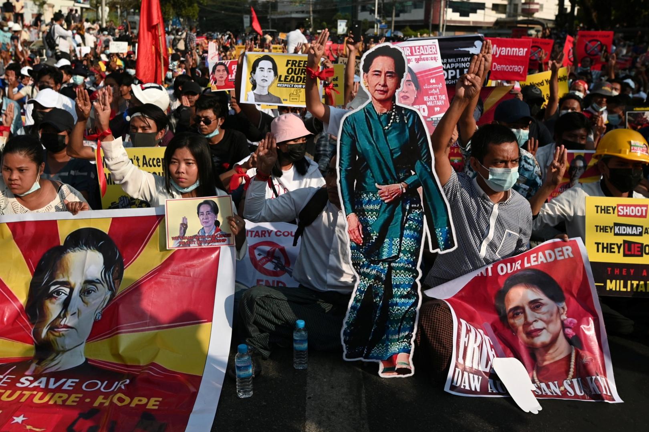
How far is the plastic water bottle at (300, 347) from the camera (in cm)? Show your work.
Endpoints: (300, 319), (300, 369)
Physical size ~ 32.9 cm
Size in pixels = 369 - 319 = 50 px
Focal length ~ 620 px
Distance = focal length * physical size / size in pixels = 620 * 32.9 / 50 = 408.0 cm
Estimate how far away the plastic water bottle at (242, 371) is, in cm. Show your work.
Endpoints: (242, 343), (246, 398)
Physical size ~ 32.2 cm
Size in pixels = sqrt((246 - 242)**2 + (398 - 343)**2) = 55 px
Distance = focal length * physical size / size in pixels = 620 * 32.2 / 55 = 363.0 cm
